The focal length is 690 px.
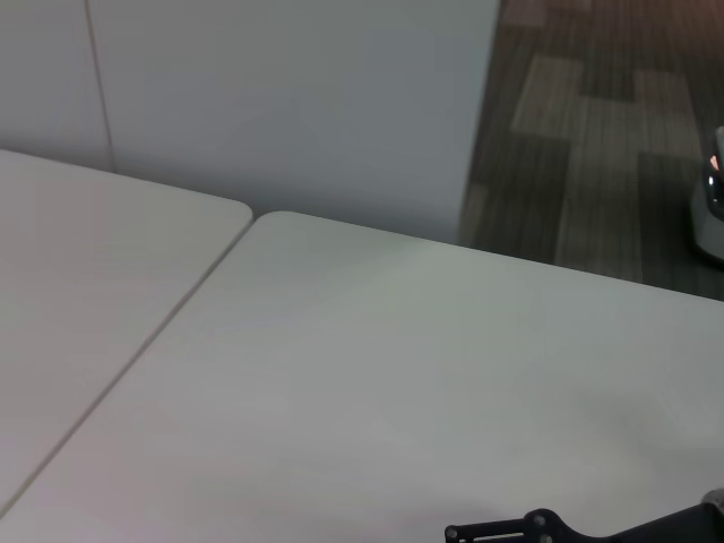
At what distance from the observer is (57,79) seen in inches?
28.98

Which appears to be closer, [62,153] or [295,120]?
[295,120]

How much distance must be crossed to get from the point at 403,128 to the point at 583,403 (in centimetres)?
30.2

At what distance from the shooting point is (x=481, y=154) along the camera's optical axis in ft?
7.795

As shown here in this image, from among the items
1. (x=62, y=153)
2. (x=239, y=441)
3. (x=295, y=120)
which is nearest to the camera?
(x=239, y=441)

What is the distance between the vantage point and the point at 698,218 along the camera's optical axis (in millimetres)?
1997

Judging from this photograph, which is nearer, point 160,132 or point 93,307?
point 93,307

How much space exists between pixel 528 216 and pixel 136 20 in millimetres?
1576

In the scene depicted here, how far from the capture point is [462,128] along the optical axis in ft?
2.106

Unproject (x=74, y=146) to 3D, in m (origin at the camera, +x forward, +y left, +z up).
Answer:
(0.783, 0.315, 0.146)

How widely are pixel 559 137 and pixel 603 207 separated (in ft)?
1.552

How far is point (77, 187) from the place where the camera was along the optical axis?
29.01 inches

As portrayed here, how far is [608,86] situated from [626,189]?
0.875 meters

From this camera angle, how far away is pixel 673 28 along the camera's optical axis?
11.646 ft

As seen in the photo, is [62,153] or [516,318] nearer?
[516,318]

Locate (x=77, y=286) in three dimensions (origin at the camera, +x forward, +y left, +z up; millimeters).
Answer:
(602, 240, -9)

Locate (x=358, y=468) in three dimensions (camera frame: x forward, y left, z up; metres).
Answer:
(0.460, -0.003, -0.128)

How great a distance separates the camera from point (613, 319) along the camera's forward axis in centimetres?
59.5

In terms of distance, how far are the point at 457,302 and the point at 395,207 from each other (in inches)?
5.93

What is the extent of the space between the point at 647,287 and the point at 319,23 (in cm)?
38.2

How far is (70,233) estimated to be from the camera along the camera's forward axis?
668 millimetres

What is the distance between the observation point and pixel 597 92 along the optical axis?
285.0cm

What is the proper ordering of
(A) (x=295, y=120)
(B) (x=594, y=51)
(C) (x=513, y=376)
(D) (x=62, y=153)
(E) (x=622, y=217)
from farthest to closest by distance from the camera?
(B) (x=594, y=51) > (E) (x=622, y=217) > (D) (x=62, y=153) > (A) (x=295, y=120) > (C) (x=513, y=376)
